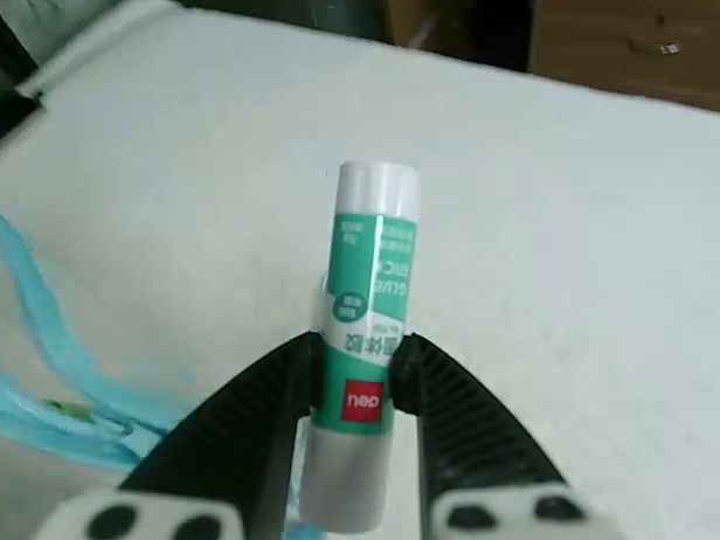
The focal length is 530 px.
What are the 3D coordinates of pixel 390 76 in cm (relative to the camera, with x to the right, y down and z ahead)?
(3.4, -21.0, 57.1)

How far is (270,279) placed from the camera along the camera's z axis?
425mm

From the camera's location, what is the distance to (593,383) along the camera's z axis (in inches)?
13.38

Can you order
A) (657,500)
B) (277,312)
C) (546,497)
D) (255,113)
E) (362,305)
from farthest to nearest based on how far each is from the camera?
1. (255,113)
2. (277,312)
3. (657,500)
4. (362,305)
5. (546,497)

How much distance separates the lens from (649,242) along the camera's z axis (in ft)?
1.29

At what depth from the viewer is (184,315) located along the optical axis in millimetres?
423

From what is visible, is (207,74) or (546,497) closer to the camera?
(546,497)

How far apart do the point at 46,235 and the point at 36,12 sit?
32.7cm

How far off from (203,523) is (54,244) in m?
0.50

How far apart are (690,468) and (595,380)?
2.68 inches

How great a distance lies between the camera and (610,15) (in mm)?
1016

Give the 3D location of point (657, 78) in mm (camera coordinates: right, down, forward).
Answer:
(600, -386, 1065)

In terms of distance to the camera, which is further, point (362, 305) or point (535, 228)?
point (535, 228)

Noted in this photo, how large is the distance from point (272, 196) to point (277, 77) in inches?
7.69

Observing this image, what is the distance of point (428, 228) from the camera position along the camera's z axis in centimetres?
43.9

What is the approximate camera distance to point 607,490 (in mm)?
303

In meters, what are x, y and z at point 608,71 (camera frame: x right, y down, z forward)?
(0.514, -0.410, 1.093)

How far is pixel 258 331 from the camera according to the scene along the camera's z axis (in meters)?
0.40

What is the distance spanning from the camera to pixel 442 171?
18.73 inches

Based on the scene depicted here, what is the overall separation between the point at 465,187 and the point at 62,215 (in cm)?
39.3

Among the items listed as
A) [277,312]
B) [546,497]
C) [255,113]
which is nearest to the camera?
[546,497]

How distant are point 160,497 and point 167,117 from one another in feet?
1.91

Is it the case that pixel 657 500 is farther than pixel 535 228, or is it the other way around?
pixel 535 228
